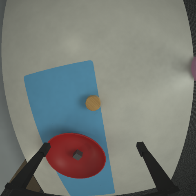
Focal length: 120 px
Input: Guess how far the cylinder is from the lens. (in centimeters)
Output: Somewhere near 30.9 centimetres.
Input: right shift needed to reach the bowl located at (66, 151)? True or false?
Output: false
Input: how far is the bowl in front of gripper along the direction its pointing
(in centimeters)
Output: 20.7 centimetres from the fingertips.
Input: Based on the wrist camera, what up or down move of the end effector aligns it with the bowl (centimeters)?
Output: Jog 17.4 centimetres down.
